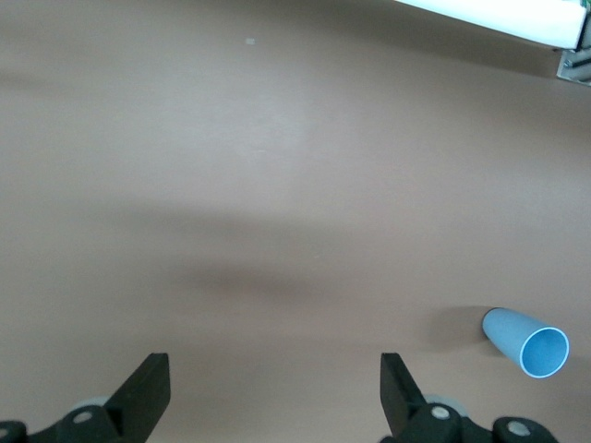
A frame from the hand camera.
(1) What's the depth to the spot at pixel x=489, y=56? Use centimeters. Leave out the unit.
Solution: 53.1
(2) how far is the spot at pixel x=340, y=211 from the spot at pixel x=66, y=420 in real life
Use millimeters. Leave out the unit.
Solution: 466
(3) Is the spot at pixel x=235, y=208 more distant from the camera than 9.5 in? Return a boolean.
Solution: True
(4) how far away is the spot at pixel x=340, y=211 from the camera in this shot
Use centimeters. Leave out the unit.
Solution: 54.3
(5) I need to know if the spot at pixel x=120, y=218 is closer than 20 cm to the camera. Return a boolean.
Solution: False
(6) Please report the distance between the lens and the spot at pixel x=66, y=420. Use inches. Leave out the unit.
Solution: 4.0
